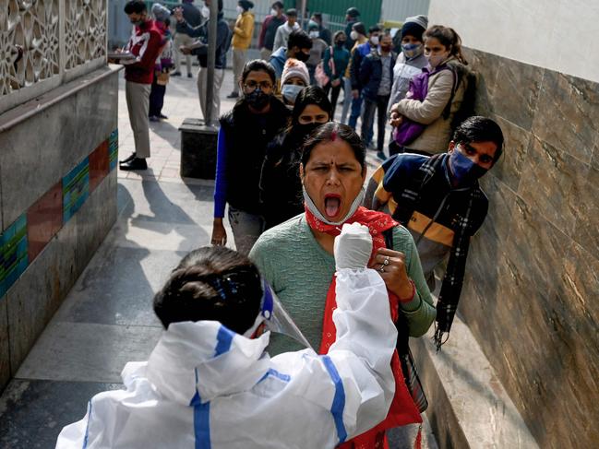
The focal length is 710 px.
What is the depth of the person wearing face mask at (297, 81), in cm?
548.4
